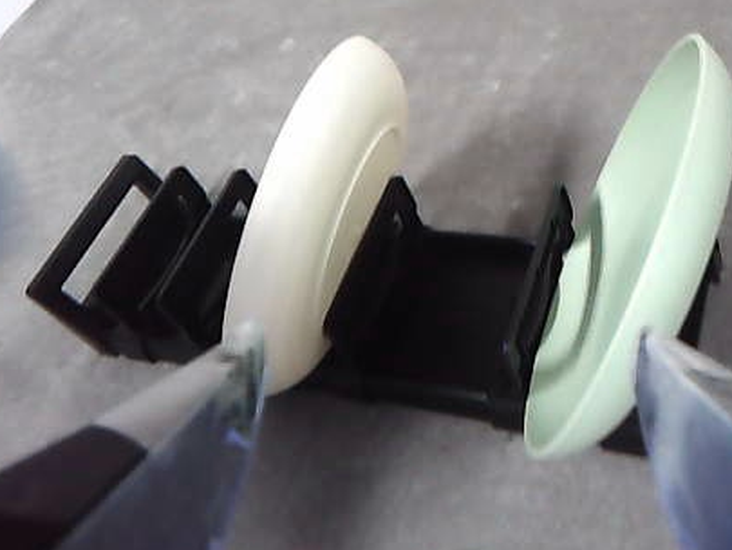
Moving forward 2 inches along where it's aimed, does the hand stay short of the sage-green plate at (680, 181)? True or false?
true
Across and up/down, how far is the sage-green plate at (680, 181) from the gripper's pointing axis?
7.7 centimetres right, 2.3 centimetres down
